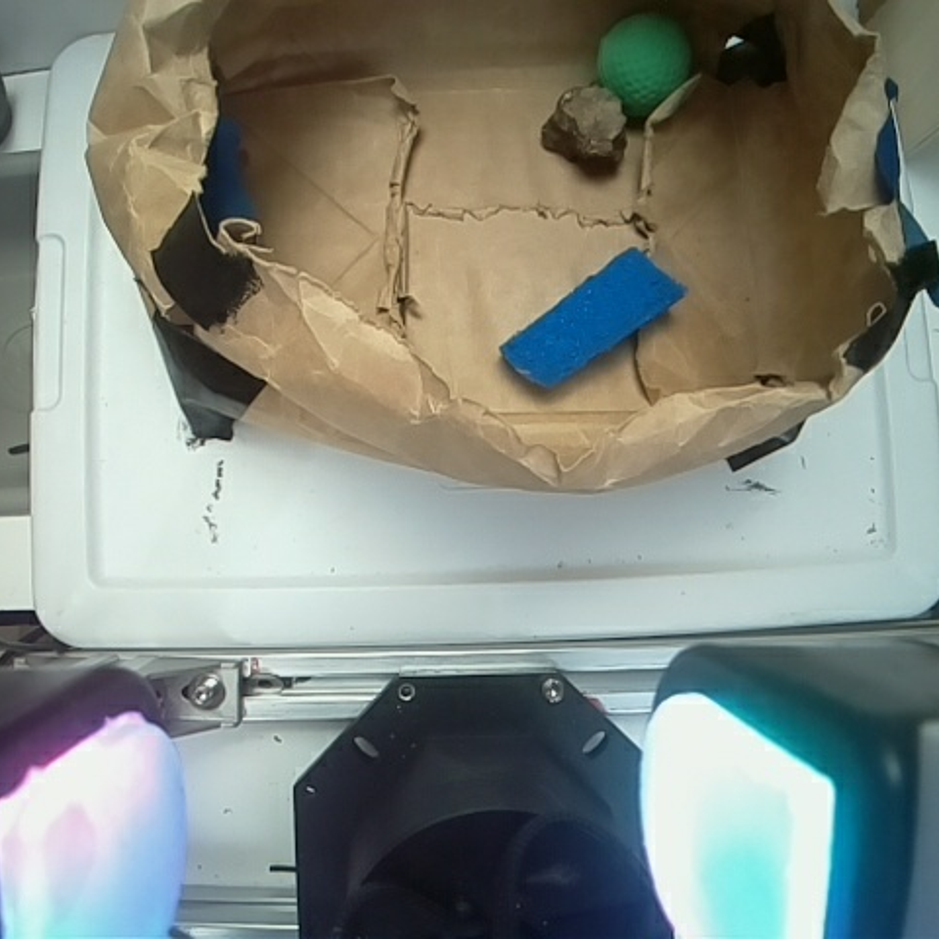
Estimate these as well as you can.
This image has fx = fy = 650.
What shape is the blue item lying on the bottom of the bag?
It is a rectangular block.
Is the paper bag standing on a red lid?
No, the lid under the paper bag is white.
Taking depth into account, what's the distance between the rock at [587, 124] and the ball at [644, 61]? Use mm.
37mm.
Tell me how wide the rock at [587, 124] is. Use mm.
32mm.
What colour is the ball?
Green
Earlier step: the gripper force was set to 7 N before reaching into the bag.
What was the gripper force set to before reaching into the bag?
7 N
At what distance from the camera does the rock at [587, 124] appear? Use mm.
267mm.
